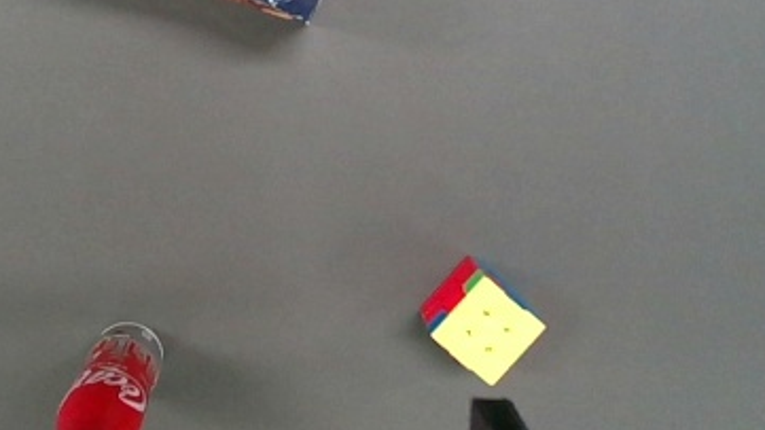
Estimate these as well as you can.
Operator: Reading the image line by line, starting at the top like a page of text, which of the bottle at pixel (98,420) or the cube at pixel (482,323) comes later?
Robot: the bottle
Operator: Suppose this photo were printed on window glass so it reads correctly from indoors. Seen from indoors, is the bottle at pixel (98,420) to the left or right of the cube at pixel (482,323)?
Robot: left
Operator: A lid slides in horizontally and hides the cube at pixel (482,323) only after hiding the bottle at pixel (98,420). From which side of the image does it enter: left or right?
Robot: left
